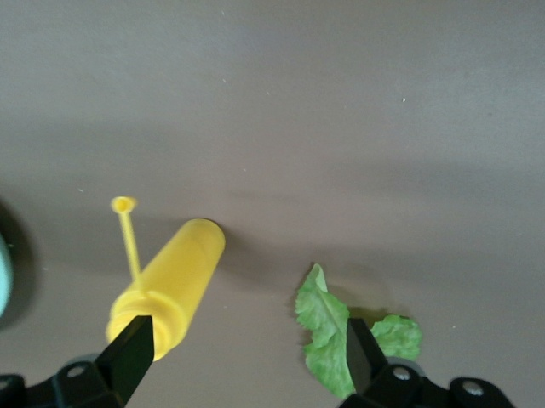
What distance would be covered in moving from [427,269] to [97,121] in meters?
0.35

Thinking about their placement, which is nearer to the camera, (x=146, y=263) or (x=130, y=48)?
(x=130, y=48)

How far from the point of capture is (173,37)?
0.921 feet

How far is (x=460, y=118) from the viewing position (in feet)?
0.95

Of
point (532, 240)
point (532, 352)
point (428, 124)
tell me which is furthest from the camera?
point (532, 352)

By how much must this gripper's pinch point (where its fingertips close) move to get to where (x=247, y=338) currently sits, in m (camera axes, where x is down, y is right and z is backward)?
(0.089, -0.019, -0.201)

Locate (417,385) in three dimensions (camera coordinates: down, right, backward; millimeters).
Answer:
(54, 43, -99)

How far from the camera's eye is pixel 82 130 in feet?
1.01

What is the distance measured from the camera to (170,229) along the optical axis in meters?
0.33

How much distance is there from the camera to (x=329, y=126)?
0.30m

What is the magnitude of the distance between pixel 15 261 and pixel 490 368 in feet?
1.74

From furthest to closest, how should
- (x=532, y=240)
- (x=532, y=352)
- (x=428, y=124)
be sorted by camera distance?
(x=532, y=352), (x=532, y=240), (x=428, y=124)

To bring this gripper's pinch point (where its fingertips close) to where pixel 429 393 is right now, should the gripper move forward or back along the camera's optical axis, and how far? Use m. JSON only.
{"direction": "back", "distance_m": 0.064}

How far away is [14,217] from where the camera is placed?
335mm

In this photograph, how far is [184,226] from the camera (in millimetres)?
313

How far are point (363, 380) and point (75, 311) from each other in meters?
0.36

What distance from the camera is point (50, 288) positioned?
1.172 ft

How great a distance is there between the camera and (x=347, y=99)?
0.947ft

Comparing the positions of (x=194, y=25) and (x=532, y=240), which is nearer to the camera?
(x=194, y=25)

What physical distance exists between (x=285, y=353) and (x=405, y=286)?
0.495 feet

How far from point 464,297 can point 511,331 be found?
0.07m

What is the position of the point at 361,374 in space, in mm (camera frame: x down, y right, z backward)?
(63, 32, -122)

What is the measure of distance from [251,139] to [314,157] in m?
0.06

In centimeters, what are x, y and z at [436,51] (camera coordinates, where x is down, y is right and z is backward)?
(-13.0, 13.6, -27.5)

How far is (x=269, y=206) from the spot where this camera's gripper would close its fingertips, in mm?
167

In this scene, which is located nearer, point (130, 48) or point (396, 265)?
point (130, 48)

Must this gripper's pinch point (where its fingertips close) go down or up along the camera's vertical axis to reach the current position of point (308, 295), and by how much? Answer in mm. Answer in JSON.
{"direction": "down", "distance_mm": 33}
